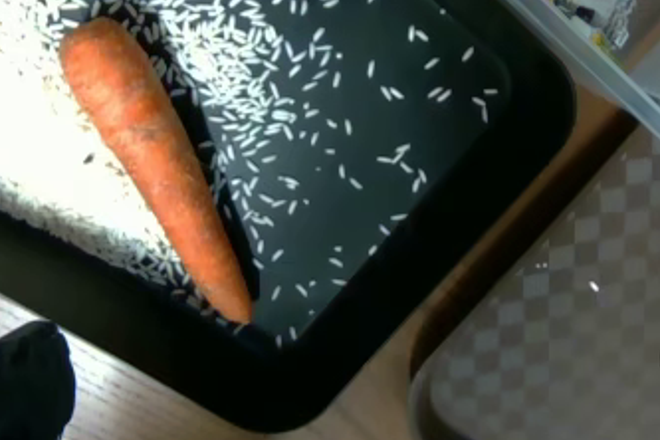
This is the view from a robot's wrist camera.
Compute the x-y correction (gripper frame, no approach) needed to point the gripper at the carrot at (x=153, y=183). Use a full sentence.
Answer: The in-plane displacement from the gripper axis to the carrot at (x=153, y=183) amounts to 7.6 centimeters to the left and 5.0 centimeters down.
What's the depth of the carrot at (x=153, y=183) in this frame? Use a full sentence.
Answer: The distance from the camera to the carrot at (x=153, y=183) is 23.6 centimeters.
